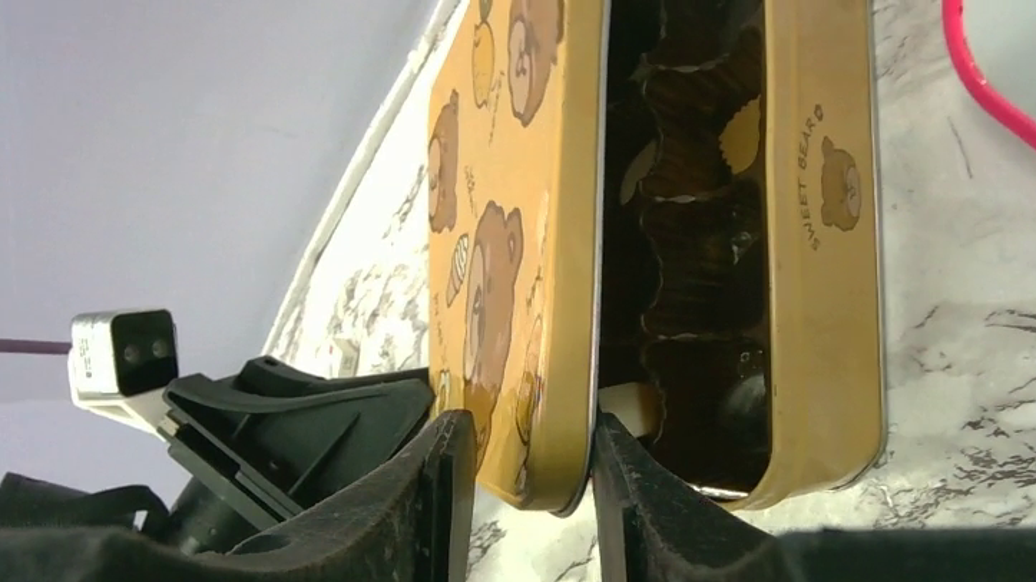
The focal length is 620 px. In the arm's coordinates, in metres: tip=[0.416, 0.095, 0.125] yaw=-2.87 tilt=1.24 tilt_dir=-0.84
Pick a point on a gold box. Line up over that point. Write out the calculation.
Gold box: at (654, 218)
Going straight down, the gripper lands at: (532, 426)
Error right in the picture: about 0.005 m
Error up in the picture: about 0.059 m
Picture right, in the arm's axes = (cos(yaw), sin(yaw)) = (cos(-2.87), sin(-2.87)) = (-0.963, -0.268)
Picture up, in the arm's axes = (-sin(yaw), cos(yaw)) = (0.268, -0.963)
Move = error right * picture right + error up * picture up = 0.005 * (-0.963, -0.268) + 0.059 * (0.268, -0.963) = (0.011, -0.058) m
New position = tip + move = (0.416, 0.095) + (0.011, -0.058) = (0.427, 0.037) m
Distance to move = sqrt(0.011^2 + (-0.058)^2) = 0.059 m
Already lined up (within 0.02 m)? 0.059 >= 0.02, so no
